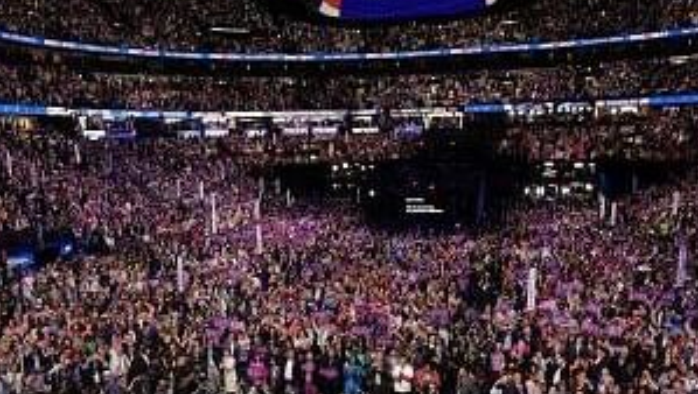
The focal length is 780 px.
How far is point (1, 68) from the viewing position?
32710 millimetres

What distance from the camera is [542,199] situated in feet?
120

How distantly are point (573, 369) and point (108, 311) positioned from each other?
347 inches

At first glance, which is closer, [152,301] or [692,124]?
[152,301]

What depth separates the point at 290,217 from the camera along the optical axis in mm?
32975

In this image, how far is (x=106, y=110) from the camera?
3553cm

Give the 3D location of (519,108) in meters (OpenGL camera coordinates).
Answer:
(8.57, 4.45, -40.76)

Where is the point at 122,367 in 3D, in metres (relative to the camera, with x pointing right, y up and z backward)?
(-3.58, -2.68, -11.96)

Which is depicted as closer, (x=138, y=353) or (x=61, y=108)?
(x=138, y=353)

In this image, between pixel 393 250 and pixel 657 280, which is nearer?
pixel 657 280

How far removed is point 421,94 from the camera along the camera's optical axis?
143 feet

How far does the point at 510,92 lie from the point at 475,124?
2933mm

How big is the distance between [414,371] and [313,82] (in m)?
34.1

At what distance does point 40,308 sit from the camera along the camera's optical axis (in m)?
15.1

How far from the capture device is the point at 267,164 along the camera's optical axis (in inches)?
1540

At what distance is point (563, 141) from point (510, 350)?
83.8 feet

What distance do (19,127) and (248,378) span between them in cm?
2563

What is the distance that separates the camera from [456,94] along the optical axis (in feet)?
142

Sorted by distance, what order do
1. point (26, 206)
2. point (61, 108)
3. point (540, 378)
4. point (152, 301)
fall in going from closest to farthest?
point (540, 378), point (152, 301), point (26, 206), point (61, 108)

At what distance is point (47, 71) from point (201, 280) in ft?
72.5

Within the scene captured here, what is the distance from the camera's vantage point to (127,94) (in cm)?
3782

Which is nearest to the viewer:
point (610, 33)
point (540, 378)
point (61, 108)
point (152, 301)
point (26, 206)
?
point (540, 378)

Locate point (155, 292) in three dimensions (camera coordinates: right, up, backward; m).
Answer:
(-4.28, -2.11, -16.85)
